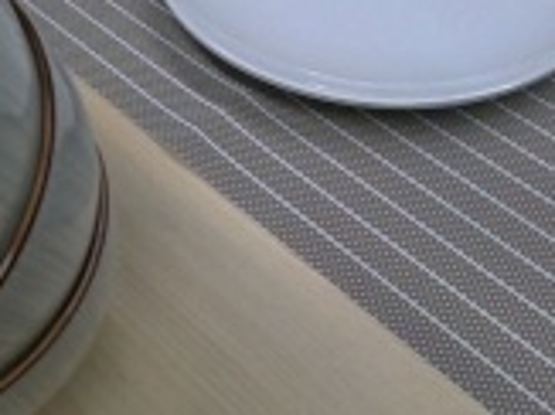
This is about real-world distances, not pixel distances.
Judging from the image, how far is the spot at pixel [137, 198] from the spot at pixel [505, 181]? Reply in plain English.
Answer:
Close to 0.132 m.
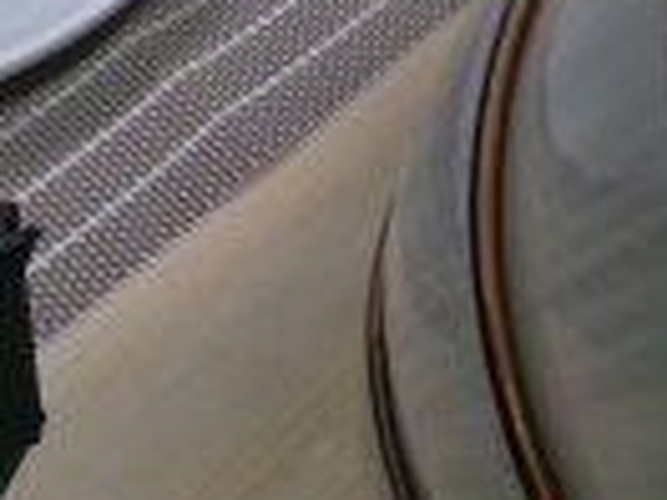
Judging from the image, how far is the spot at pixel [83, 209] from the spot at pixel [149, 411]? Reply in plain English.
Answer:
Close to 0.041 m.
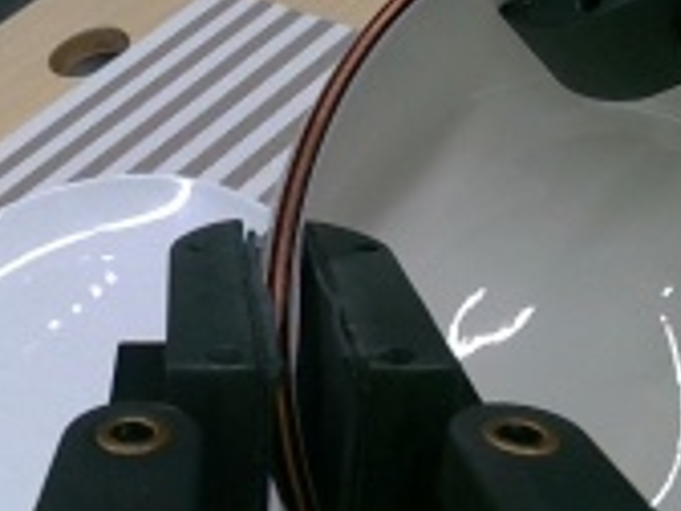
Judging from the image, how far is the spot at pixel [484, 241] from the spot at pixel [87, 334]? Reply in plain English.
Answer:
Close to 0.237 m.
